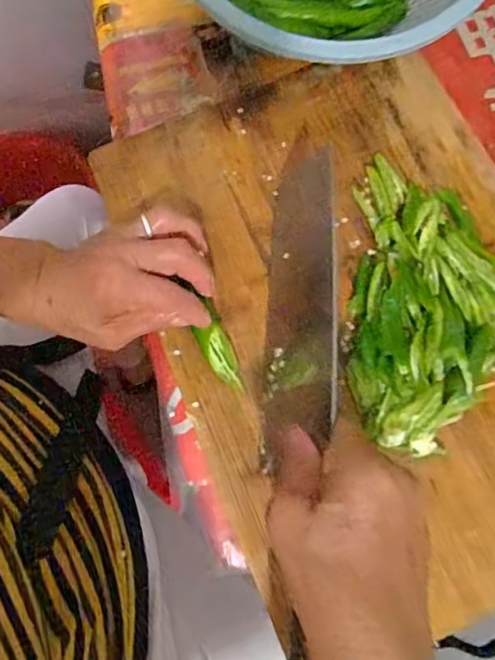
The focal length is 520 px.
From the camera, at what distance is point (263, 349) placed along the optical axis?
1.308 feet

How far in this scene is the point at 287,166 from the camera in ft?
1.367

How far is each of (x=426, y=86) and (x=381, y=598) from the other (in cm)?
37.4

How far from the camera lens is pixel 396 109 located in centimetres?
43.5

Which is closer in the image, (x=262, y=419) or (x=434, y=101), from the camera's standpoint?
(x=262, y=419)

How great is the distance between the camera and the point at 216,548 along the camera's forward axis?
40.9 centimetres

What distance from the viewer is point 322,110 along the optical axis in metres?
0.427

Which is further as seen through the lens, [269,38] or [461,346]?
[461,346]

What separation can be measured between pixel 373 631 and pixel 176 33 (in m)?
0.453

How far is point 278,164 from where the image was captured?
0.416 metres

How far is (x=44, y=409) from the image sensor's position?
392mm

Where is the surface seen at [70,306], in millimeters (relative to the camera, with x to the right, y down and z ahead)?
(-121, -18, 342)

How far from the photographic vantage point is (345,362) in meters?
0.404

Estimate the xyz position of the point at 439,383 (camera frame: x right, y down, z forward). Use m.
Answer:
(0.124, 0.029, 0.396)

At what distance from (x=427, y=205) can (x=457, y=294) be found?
0.224 feet

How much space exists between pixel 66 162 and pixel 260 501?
69.7 centimetres

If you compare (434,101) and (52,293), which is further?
(434,101)

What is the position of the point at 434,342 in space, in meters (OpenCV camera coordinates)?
(0.122, 0.002, 0.395)

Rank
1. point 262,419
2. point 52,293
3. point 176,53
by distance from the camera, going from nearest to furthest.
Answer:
point 52,293
point 262,419
point 176,53

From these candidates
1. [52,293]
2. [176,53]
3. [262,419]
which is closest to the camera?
[52,293]

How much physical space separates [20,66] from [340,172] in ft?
1.815

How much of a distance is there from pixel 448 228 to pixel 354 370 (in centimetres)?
12.7

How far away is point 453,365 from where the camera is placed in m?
0.399
